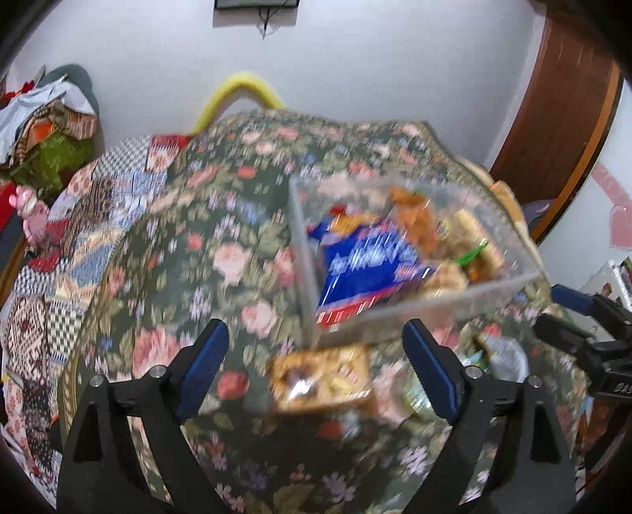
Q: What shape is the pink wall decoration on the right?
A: It is heart-shaped.
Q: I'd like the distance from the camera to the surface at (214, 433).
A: 13.8 centimetres
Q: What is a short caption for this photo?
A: Robot grippers over a floral-covered surface with snacks
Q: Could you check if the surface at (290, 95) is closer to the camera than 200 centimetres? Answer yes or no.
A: yes
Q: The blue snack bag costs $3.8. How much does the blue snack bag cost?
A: The blue snack bag costs $3.8.
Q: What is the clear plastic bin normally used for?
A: Storing and holding items
